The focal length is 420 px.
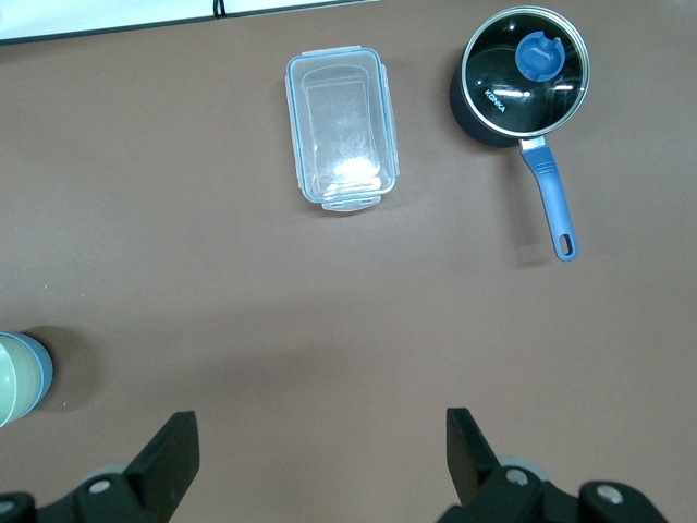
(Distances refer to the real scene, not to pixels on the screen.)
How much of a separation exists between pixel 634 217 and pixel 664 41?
267 mm

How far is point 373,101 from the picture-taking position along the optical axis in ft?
1.949

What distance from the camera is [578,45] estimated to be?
21.91 inches

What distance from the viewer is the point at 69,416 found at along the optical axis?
2.157ft

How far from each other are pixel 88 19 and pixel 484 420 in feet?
2.826

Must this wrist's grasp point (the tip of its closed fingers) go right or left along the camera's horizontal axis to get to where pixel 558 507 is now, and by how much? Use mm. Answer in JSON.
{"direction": "right", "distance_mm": 60}

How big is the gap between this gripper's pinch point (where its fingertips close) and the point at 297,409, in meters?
0.526

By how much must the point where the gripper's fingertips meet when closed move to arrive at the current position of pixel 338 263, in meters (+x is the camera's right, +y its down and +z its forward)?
(-0.009, -0.060, 0.485)

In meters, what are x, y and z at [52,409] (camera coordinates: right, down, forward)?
(-0.470, 0.230, 0.657)

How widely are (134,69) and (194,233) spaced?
26.5 centimetres

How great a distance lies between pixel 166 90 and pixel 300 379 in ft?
1.599

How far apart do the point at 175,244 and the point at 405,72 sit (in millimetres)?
438

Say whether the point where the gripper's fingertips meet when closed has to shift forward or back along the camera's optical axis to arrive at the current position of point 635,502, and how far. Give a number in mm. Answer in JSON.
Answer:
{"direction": "back", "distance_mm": 73}

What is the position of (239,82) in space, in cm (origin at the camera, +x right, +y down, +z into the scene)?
(-17.0, -27.5, 63.6)

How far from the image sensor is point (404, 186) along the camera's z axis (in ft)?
2.112

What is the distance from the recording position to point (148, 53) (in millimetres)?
634

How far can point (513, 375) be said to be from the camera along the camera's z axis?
0.656 m

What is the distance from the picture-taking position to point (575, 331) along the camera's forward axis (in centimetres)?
65.3

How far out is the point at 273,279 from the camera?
0.649 metres

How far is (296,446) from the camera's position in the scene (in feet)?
2.161

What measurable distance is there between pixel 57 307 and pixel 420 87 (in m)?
0.656

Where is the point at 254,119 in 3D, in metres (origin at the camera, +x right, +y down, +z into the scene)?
(-0.147, -0.219, 0.638)
